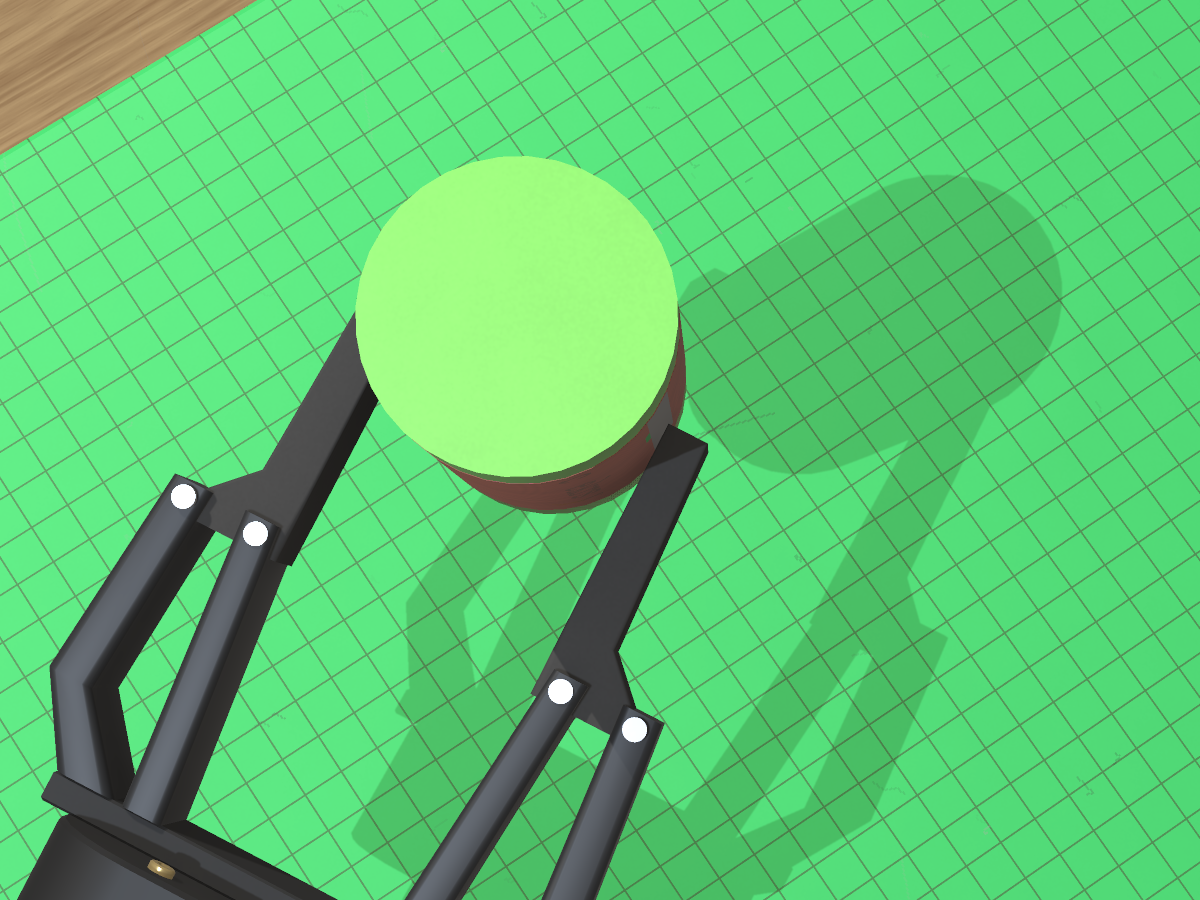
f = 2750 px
Question: Depth of pixel (255, 815) from the viewer?
Answer: 71 cm

Question: Depth of pixel (683, 445) from the viewer?
Answer: 50 cm

Question: Depth of pixel (232, 534) from the viewer?
Answer: 51 cm

Question: Depth of the bottle near (525, 332) from the viewer?
Answer: 45 cm

Question: Depth of pixel (621, 576) from the viewer?
Answer: 50 cm

Question: Depth of pixel (862, 844) from the viewer?
Answer: 71 cm

Question: What distance separates pixel (579, 190) from the camera?
Answer: 45 cm

Question: Quick one: depth of pixel (409, 626)?
Answer: 72 cm

